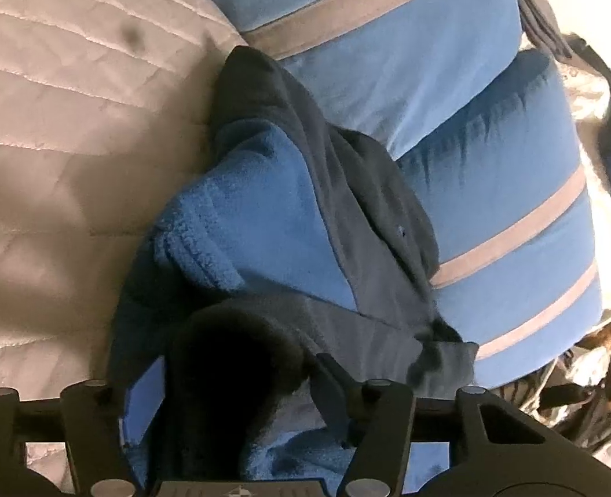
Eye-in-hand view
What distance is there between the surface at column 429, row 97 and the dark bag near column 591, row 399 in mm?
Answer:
724
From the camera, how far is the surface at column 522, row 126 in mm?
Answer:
449
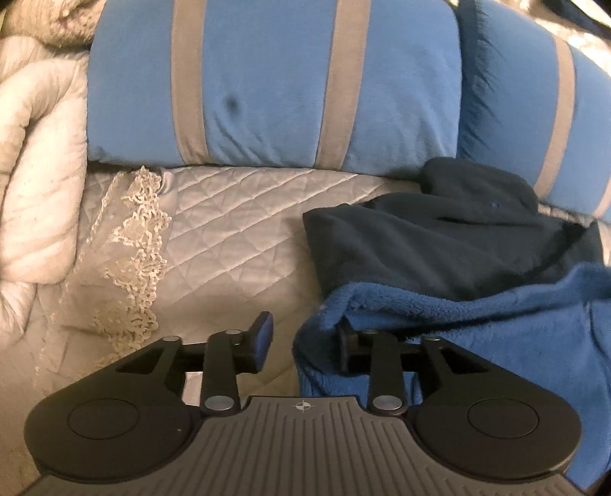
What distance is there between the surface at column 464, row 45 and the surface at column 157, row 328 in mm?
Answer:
503
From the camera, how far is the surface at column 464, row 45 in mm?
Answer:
257
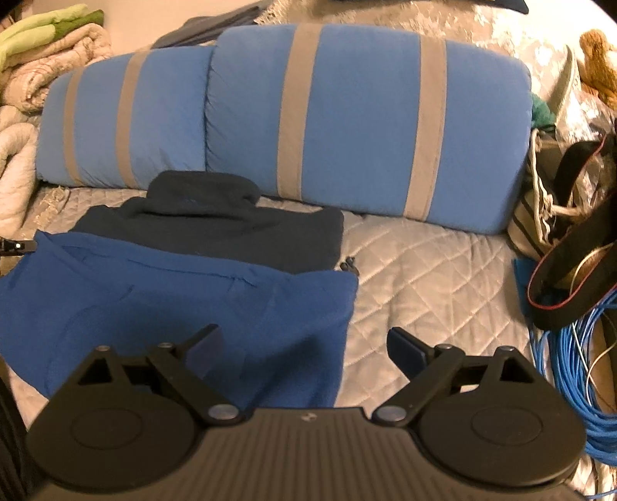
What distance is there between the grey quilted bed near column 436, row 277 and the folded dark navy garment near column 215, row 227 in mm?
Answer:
327
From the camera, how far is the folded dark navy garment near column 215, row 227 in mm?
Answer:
412
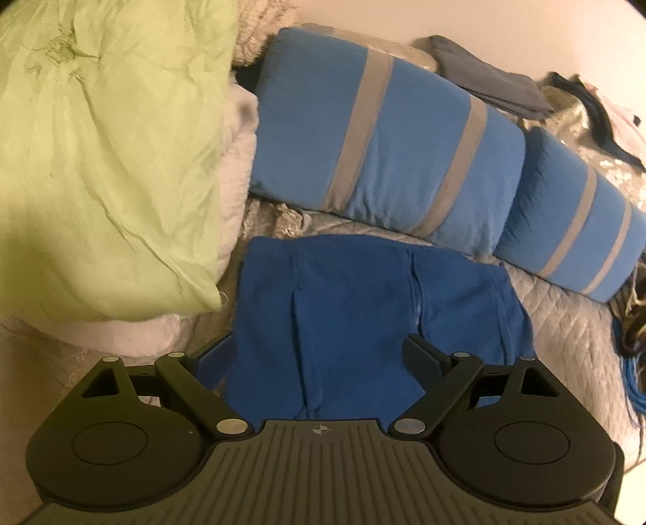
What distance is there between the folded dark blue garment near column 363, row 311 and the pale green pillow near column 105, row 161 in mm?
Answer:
344
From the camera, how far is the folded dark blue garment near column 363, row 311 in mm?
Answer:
398
